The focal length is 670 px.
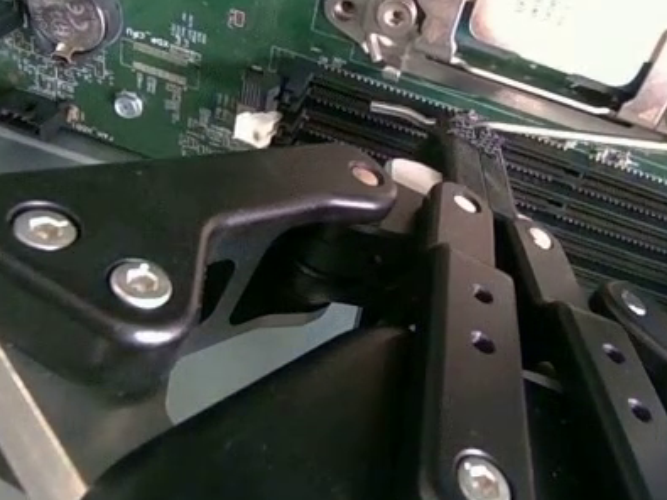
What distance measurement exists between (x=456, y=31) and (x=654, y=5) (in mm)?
41

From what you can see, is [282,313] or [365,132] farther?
[365,132]

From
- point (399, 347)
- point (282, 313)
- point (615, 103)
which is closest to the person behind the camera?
point (399, 347)

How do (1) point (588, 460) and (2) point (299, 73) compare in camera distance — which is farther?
(2) point (299, 73)

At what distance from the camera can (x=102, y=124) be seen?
7.72 inches

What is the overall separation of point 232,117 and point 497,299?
110 mm

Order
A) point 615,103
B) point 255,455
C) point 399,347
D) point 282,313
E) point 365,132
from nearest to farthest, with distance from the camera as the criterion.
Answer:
point 255,455, point 399,347, point 282,313, point 615,103, point 365,132

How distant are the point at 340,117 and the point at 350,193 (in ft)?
0.21

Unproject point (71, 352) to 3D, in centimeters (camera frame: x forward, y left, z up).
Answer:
(7.2, 2.6, -1.0)

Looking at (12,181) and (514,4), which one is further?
(514,4)

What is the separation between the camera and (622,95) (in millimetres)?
143

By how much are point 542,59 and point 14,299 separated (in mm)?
112

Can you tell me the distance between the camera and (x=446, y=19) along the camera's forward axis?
140 mm

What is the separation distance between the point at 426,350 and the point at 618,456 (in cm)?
2.5

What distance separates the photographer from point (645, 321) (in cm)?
11.0

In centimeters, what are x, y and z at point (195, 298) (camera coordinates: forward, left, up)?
(7.6, 1.5, -0.5)

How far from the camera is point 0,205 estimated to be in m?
0.08

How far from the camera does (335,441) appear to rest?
0.236ft

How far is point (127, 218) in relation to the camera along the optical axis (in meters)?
0.08

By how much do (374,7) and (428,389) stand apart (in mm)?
100

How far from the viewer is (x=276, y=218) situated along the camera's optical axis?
0.10 meters

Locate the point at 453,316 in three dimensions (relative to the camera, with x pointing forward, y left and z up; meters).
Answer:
(0.086, -0.015, -0.009)

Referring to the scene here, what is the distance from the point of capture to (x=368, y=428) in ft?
0.24
